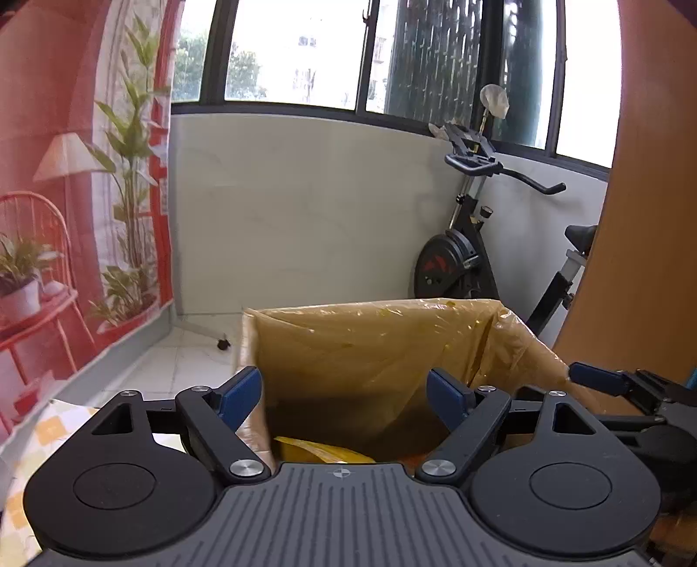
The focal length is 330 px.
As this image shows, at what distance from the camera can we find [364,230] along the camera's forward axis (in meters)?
1.597

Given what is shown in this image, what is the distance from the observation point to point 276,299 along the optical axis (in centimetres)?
162.7

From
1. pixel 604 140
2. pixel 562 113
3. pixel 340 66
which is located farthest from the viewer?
pixel 340 66

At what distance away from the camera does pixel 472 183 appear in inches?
49.24

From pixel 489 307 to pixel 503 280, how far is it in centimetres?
120.8

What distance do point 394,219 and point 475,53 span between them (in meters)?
1.193

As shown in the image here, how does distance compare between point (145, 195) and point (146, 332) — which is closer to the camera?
point (145, 195)

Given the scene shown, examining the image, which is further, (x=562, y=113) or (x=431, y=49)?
(x=431, y=49)

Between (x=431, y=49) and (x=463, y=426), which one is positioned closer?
(x=463, y=426)

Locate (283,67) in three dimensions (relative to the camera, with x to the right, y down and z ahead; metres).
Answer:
(-0.293, -1.092, 1.269)

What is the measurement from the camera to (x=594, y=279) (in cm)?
46.8

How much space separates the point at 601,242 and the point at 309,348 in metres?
0.537

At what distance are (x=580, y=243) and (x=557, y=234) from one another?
0.401 meters

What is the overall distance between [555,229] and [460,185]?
65.9cm

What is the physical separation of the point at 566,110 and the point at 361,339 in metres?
1.544

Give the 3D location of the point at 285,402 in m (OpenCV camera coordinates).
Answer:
(-0.063, 0.114, 0.329)

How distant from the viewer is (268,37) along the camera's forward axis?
3.845 feet

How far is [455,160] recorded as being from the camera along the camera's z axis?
1027 millimetres

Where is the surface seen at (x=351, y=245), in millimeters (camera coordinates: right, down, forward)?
(33, -247, 1616)

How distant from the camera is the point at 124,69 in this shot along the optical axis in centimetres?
65.7

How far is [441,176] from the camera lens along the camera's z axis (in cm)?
157.0

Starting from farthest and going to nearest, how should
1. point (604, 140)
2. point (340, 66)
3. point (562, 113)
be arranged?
point (340, 66) → point (562, 113) → point (604, 140)

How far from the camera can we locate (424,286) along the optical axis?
1575 millimetres
